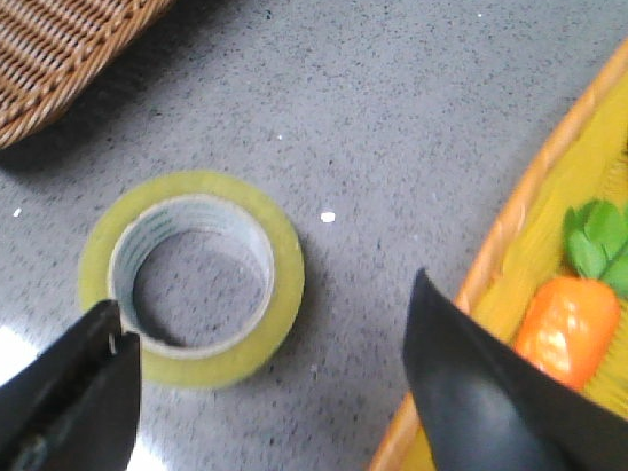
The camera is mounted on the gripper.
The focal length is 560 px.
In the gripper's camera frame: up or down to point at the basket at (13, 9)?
Up.
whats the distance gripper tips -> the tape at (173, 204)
184 millimeters.
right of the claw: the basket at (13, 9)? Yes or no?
No.
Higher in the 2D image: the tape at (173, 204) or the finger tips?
The tape at (173, 204).
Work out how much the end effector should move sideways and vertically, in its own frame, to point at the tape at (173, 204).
48 millimeters to the left and 43 millimeters down.
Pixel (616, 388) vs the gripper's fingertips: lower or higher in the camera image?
Lower.
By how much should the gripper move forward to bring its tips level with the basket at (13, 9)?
293 millimeters.
